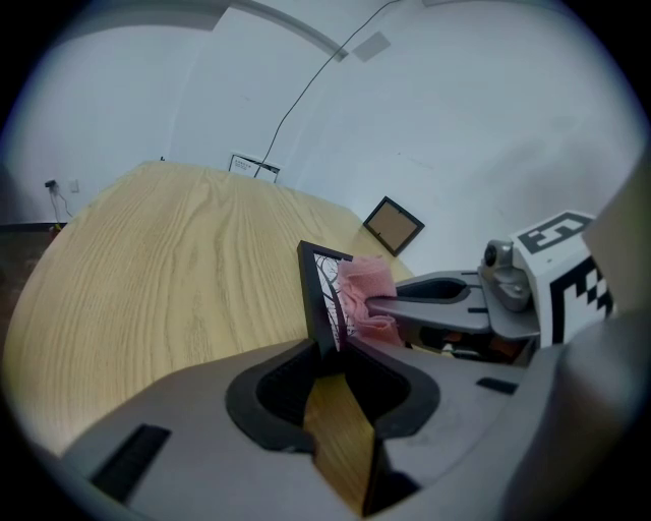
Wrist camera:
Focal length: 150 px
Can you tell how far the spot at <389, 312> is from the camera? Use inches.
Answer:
4.6 in
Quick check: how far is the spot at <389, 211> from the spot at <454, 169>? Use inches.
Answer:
8.2 in
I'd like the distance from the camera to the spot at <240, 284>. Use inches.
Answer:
5.0 in
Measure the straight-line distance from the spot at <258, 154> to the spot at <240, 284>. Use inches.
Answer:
36.4 in
